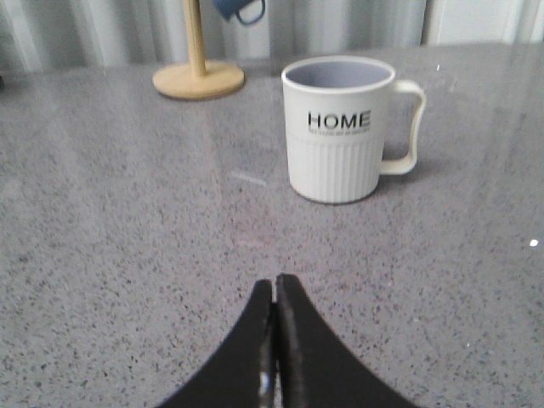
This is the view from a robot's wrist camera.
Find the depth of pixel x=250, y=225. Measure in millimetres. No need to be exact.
325

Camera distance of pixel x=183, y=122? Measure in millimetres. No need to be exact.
494

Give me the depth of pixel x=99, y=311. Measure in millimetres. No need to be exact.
260

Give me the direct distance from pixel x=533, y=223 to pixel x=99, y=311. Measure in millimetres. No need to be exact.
311

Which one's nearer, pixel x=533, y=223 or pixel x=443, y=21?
pixel x=533, y=223

